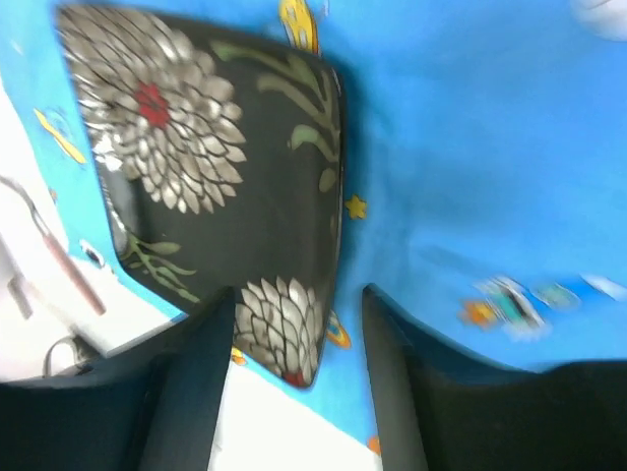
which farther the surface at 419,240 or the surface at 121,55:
the surface at 121,55
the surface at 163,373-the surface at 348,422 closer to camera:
the surface at 163,373
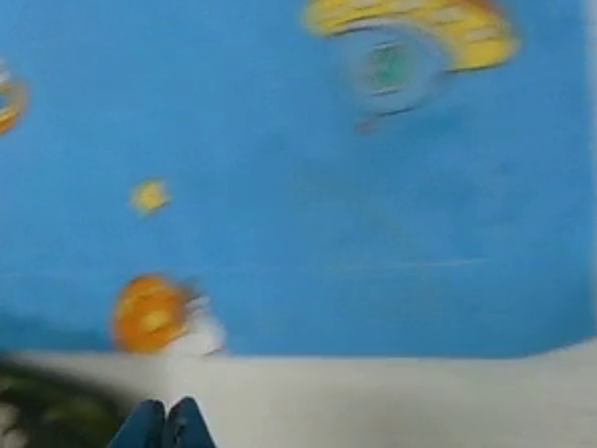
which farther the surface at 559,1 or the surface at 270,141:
the surface at 270,141
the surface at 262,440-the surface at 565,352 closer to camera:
the surface at 565,352
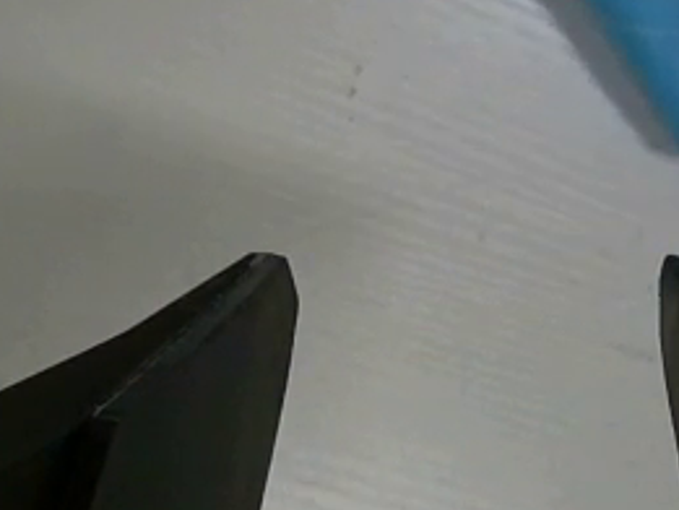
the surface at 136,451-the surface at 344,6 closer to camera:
the surface at 136,451
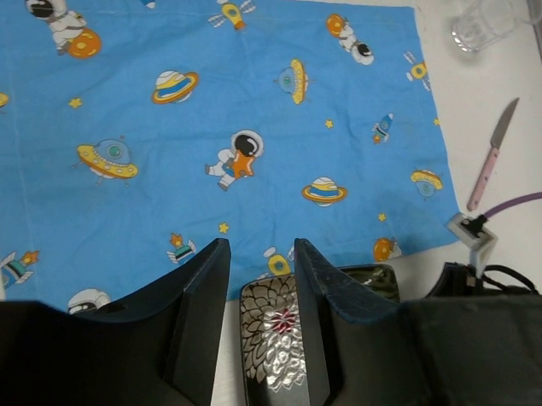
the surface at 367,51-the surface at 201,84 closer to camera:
the surface at 201,84
